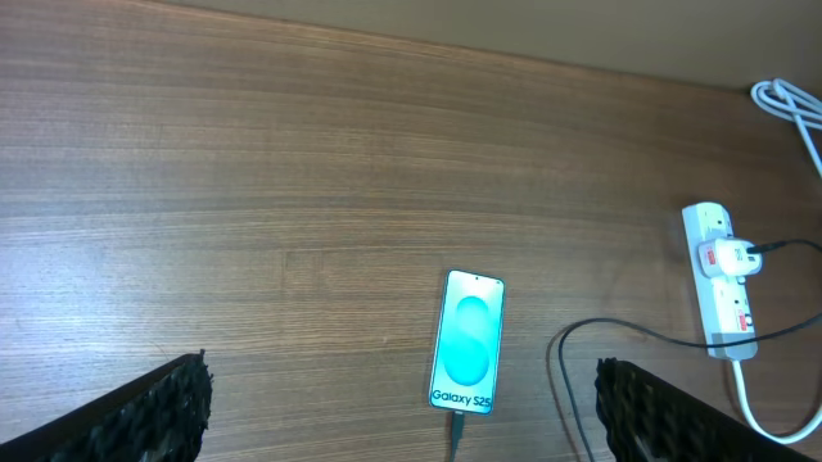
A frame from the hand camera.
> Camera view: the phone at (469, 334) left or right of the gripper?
The phone at (469, 334)? right.
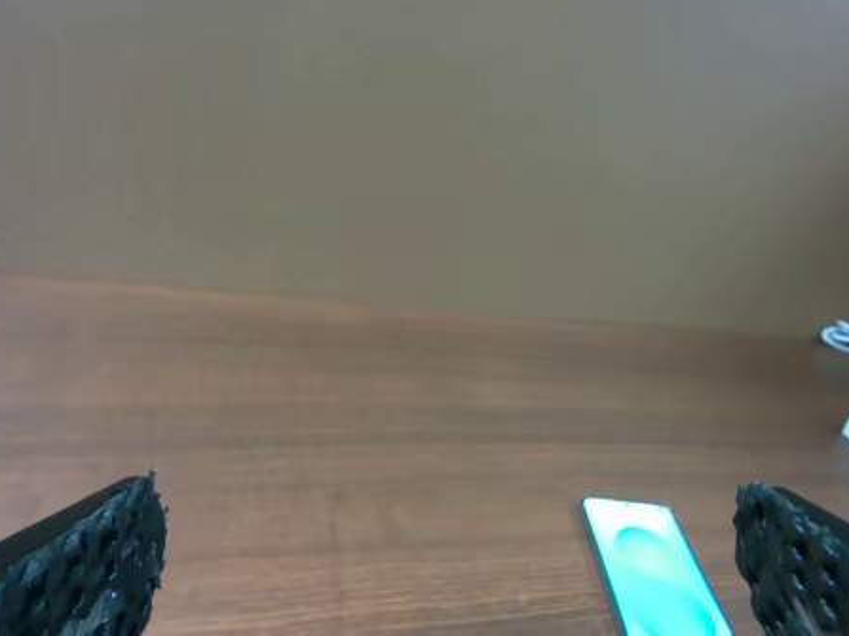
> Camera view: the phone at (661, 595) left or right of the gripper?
The phone at (661, 595)? right.
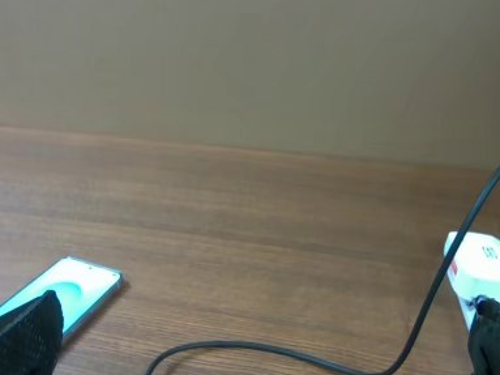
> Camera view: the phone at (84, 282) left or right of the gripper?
The phone at (84, 282)? left.
